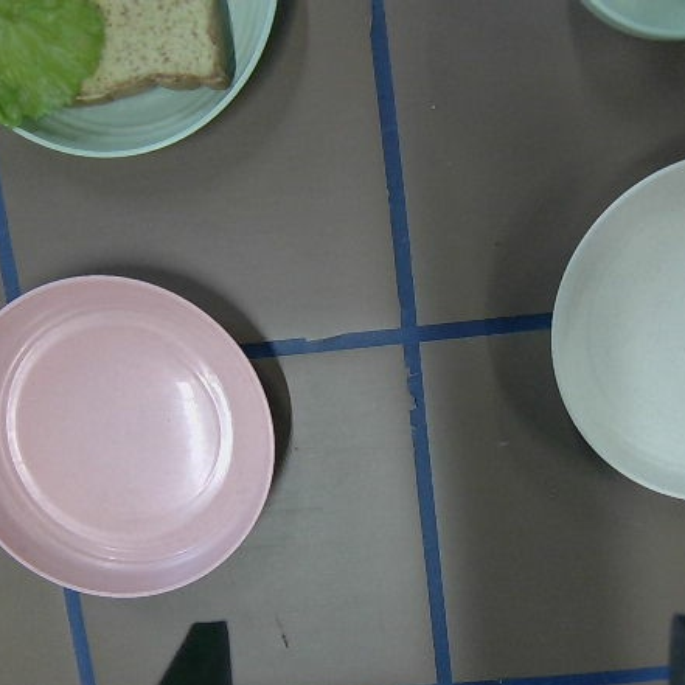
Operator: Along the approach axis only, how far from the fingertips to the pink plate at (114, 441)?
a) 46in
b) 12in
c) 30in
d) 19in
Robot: b) 12in
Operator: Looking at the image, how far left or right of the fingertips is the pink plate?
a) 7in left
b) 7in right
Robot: a) 7in left
